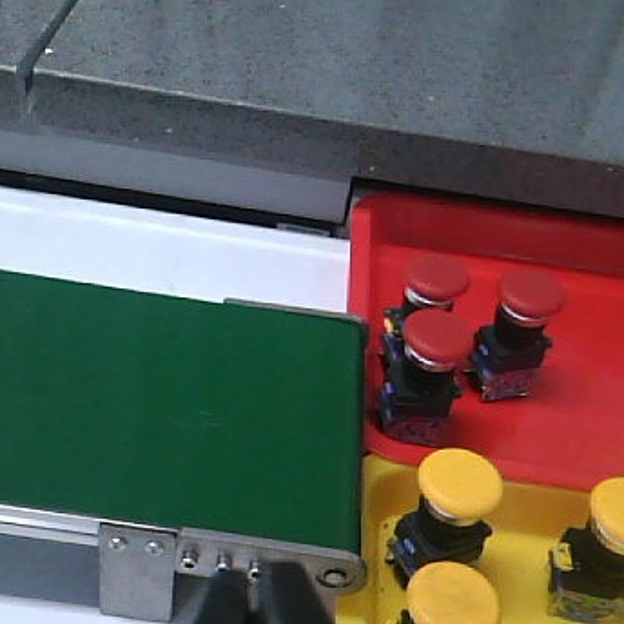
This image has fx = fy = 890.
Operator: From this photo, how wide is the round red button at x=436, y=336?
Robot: 0.035 meters.
